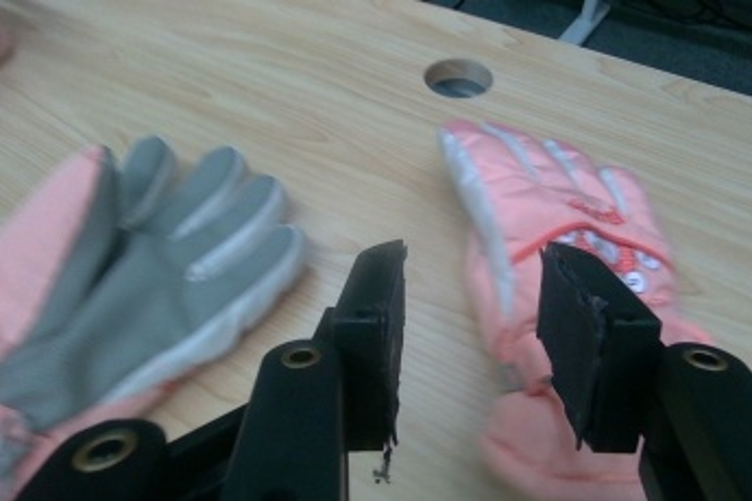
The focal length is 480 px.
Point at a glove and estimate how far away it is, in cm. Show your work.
Position in the image: (123, 279)
Edge pixels: (23, 206), (161, 395)
Span in the image = √((161 − 23)² + (395 − 206)²) = 234 px
True span ≈ 9.3 cm
Distance from the camera = focal length × true span ÷ span in the image = 480 × 9.3 ÷ 234 = 19.1 cm
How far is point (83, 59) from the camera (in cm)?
35.0
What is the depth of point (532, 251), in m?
0.193
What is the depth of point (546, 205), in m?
0.202
